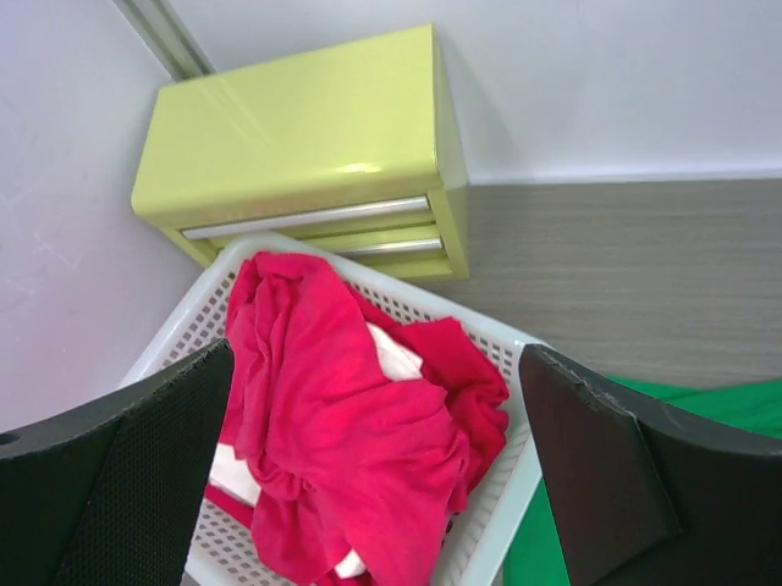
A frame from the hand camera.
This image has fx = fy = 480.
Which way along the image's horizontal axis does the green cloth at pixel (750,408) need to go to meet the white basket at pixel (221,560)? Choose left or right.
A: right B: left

B

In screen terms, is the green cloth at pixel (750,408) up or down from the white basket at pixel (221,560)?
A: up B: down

A

